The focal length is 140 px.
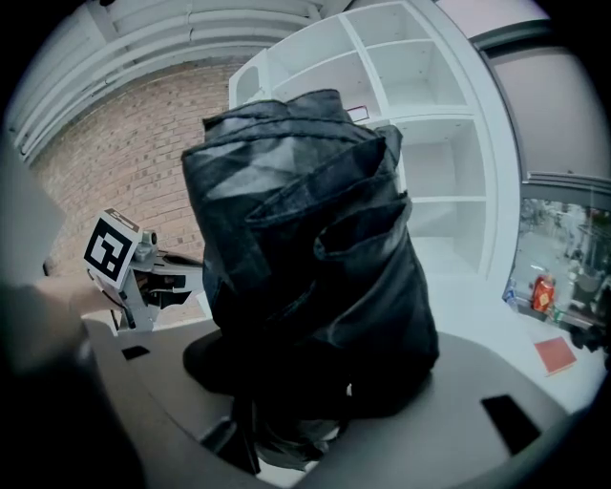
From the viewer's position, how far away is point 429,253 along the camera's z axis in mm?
516

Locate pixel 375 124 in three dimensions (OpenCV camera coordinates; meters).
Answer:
(0.214, -0.370, 0.350)

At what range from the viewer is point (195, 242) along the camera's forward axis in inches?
33.21

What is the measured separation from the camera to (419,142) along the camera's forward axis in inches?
16.68

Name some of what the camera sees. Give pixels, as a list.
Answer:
- umbrella (305,240)

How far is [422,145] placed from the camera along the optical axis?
446mm

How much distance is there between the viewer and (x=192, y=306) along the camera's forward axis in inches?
34.77

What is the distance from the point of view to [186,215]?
31.24 inches

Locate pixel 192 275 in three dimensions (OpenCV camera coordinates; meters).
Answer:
(-0.155, 0.044, 0.163)

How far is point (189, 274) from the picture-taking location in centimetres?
15.9

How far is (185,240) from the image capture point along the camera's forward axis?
0.82 m

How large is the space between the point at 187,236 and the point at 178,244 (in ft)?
0.31
